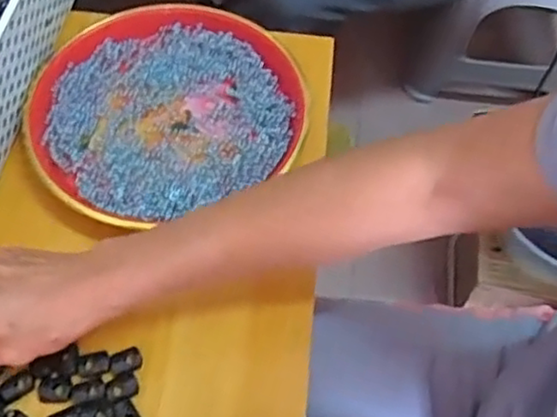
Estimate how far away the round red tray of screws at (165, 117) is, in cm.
54.1
